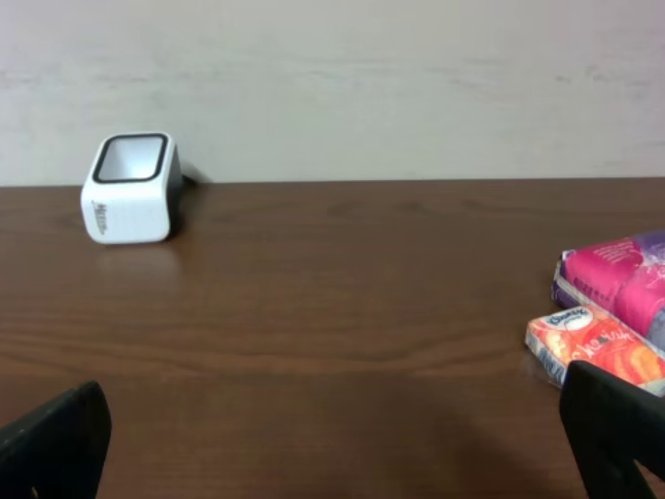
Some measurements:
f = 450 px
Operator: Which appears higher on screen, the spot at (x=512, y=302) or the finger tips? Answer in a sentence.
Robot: In the picture, the spot at (x=512, y=302) appears higher than the finger tips.
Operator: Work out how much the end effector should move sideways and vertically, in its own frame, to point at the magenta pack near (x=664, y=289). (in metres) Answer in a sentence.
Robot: Move 0.232 metres to the right and 0.081 metres down.
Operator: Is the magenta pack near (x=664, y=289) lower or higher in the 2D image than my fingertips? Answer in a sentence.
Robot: In the 2D image, the magenta pack near (x=664, y=289) appears higher than the fingertips.
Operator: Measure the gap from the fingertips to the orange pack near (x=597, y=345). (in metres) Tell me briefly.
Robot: About 0.279 metres from the orange pack near (x=597, y=345).
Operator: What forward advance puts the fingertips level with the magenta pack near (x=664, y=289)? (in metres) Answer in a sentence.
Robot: It's 0.196 metres.
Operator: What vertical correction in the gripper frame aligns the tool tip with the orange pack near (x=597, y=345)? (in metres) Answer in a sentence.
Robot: The up/down move of the end effector in its own frame that lines it up with the orange pack near (x=597, y=345) is 0.114 metres down.
